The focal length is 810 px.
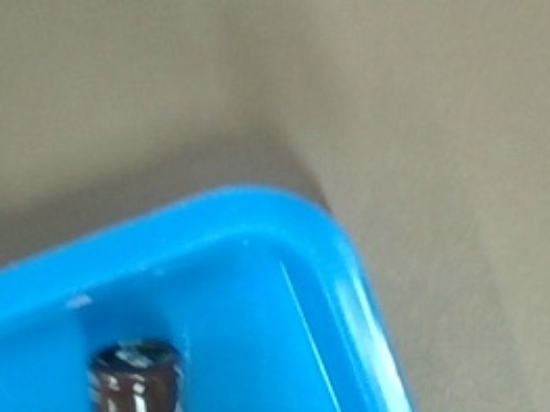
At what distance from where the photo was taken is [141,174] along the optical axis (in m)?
0.270

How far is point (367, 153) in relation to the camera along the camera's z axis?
0.270 metres

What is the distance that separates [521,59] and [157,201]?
12.8cm

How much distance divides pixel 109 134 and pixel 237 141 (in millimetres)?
42

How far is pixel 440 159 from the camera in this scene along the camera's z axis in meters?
0.270

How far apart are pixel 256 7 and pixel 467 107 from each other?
7.6 centimetres

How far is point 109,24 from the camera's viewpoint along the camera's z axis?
26.1 centimetres

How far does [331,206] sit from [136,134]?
6.8cm

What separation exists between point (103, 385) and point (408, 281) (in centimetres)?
10.7

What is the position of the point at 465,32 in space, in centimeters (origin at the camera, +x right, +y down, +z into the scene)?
(6.1, -5.6, 26.2)

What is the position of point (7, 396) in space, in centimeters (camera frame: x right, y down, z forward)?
(-9.3, 6.7, 28.2)

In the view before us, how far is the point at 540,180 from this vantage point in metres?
0.272

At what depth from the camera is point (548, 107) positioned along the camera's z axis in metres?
0.267

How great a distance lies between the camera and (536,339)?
283 mm

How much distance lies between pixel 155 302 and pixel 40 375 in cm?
4.9

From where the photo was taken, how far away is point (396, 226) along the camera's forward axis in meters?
0.274

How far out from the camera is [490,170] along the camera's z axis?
27.1cm

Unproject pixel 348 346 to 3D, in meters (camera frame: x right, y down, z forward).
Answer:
(0.022, 0.043, 0.247)
